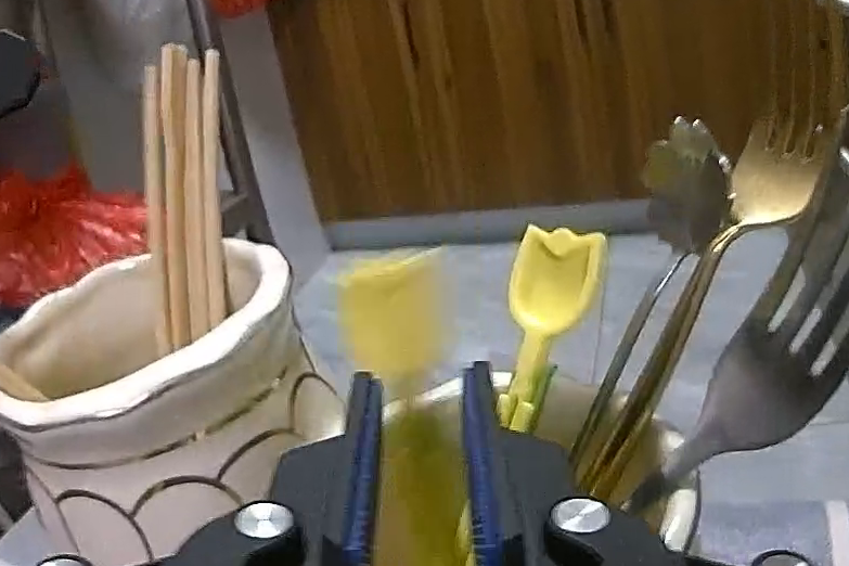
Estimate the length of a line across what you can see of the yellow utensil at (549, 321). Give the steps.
Physical span ≈ 4.0 cm
Edges: (536, 403), (564, 228)
Span in the image = √((564 - 536)² + (403 - 228)²) = 177 px
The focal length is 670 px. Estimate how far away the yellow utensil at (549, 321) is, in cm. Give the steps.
Distance from the camera = focal length · physical span / span in the image = 670 · 4.0 / 177 = 15.1 cm
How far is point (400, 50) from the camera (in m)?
1.554
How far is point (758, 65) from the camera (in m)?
1.333
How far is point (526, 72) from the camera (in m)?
1.491
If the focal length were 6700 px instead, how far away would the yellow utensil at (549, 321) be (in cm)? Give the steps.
Distance from the camera = focal length · physical span / span in the image = 6700 · 4.0 / 177 = 151.4 cm
